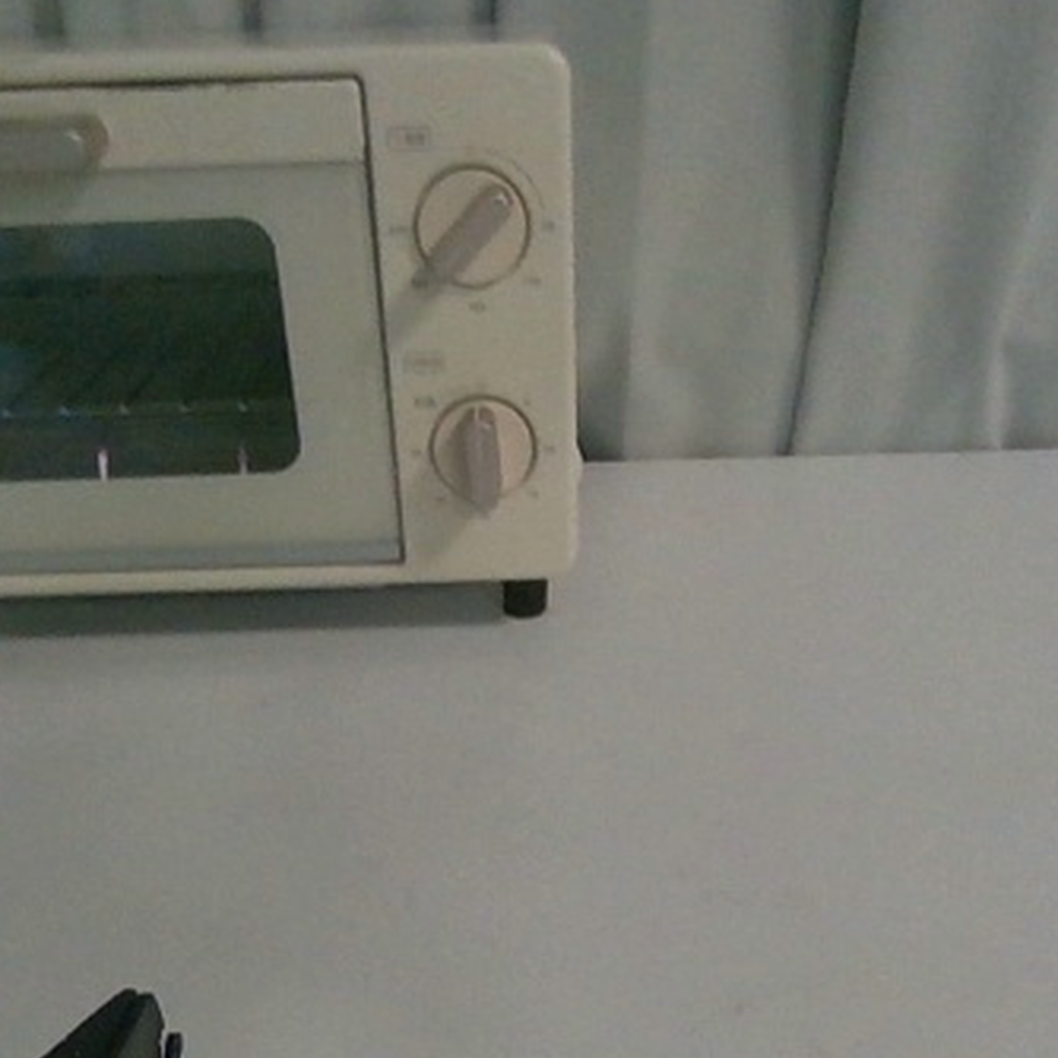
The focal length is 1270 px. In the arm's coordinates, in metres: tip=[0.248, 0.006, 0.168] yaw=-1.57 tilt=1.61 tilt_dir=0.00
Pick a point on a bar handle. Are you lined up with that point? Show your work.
Bar handle: pixel (61, 147)
Where the gripper would land if lowered straight down: below the picture
Offset right in the picture ≈ -0.165 m
Offset up in the picture ≈ 0.400 m
Picture right, in the arm's axes = (cos(yaw), sin(yaw)) = (cos(-1.57), sin(-1.57)) = (0.001, -1.000)
Picture up, in the arm's axes = (-sin(yaw), cos(yaw)) = (1.000, 0.001)
Move = offset right × picture right + offset up × picture up = -0.165 × (0.001, -1.000) + 0.400 × (1.000, 0.001) = (0.400, 0.165) m
Target = tip + move = (0.248, 0.006) + (0.400, 0.165) = (0.648, 0.171) m
Distance to move = √(0.400² + 0.165²) = 0.433 m
Lined up (within 0.02 m)? 0.433 ≥ 0.02, so no
